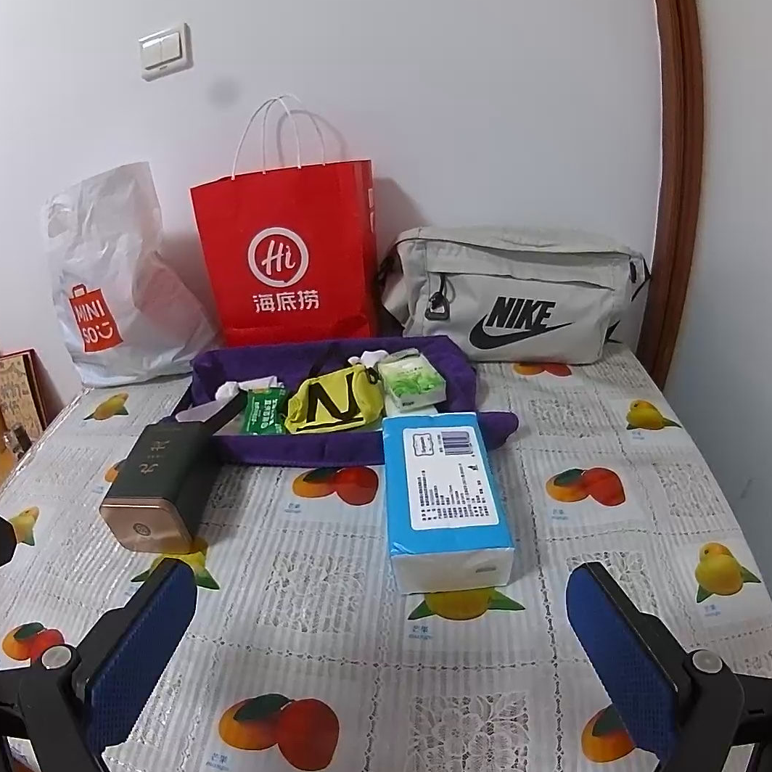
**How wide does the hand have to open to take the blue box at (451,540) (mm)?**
Best guess: 86 millimetres.

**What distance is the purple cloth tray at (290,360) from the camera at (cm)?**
It's 60.1 centimetres away.

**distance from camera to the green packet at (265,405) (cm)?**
Maybe 52.3 centimetres.

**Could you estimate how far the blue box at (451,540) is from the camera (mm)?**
Estimated at 303 millimetres.

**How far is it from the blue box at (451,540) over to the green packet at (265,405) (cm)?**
About 30.8 centimetres, straight-line.

